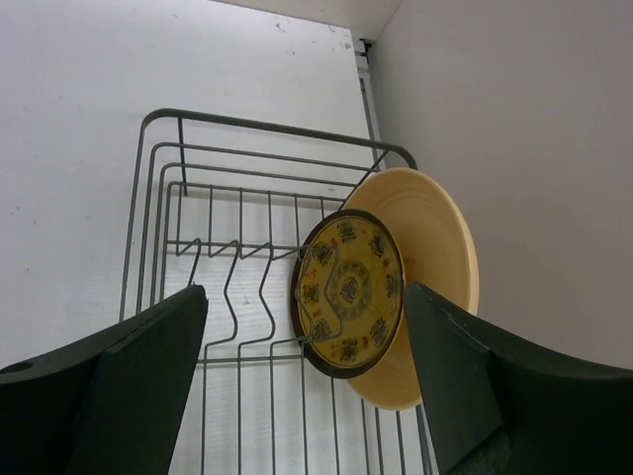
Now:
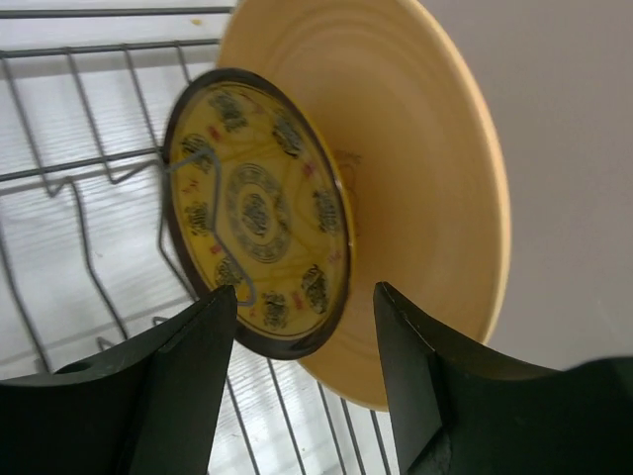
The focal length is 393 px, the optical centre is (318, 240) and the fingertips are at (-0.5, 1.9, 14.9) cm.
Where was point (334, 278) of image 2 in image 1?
[390, 323]
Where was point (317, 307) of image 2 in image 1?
[378, 343]
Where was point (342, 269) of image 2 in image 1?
[396, 316]
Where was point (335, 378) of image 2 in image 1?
[374, 394]
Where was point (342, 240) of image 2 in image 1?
[399, 298]
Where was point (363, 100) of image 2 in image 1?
[420, 231]
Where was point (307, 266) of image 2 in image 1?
[375, 319]
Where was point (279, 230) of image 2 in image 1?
[362, 298]
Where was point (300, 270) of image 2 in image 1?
[371, 322]
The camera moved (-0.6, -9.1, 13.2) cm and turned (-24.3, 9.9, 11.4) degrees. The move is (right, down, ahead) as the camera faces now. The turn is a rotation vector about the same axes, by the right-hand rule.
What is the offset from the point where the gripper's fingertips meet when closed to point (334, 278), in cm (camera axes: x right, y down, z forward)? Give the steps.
Match in image 1: (390, 323)
Lens distortion: small
With the camera's turn undone = (390, 323) rotated by (24.3, -9.9, -11.4) degrees = (319, 145)
Disparity in y = 145 − 278 = -133 px
Pixels from centre = 145 − 240 = -95 px
Depth = (focal length × move down − pixels from centre × move ahead) / disparity = (393 × (-9.1) − (-95) × 13.2) / (-133) = (-3576.3 − (-1254)) / (-133) = -2322.3 / (-133) = 17.5 cm
Right of the camera = (x − centre x) × depth / focal length = (334 − 318) × 17.5 / 393 = 0.7 cm
Down from the camera = (y − centre y) × depth / focal length = (278 − 240) × 17.5 / 393 = 1.7 cm
Offset = (right, down, depth) − fingertips = (0.7, 1.7, 17.5) − (-0.5, 1.9, 14.9) = (1.2, -0.2, 2.6) cm
Between the fingers? no
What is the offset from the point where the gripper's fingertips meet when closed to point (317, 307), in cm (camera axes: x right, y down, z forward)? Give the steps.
Match in image 1: (378, 343)
Lens distortion: small
With the camera's turn undone = (378, 343) rotated by (24.3, -9.9, -11.4) degrees = (311, 167)
Disparity in y = 167 − 307 = -140 px
Pixels from centre = 167 − 240 = -73 px
Depth = (focal length × move down − pixels from centre × move ahead) / disparity = (393 × (-9.1) − (-73) × 13.2) / (-140) = (-3576.3 − (-963.6)) / (-140) = -2612.7 / (-140) = 18.7 cm
Right of the camera = (x − centre x) × depth / focal length = (317 − 318) × 18.7 / 393 = 0.0 cm
Down from the camera = (y − centre y) × depth / focal length = (307 − 240) × 18.7 / 393 = 3.2 cm
Offset = (right, down, depth) − fingertips = (0.0, 3.2, 18.7) − (-0.5, 1.9, 14.9) = (0.5, 1.3, 3.8) cm
Between the fingers? no
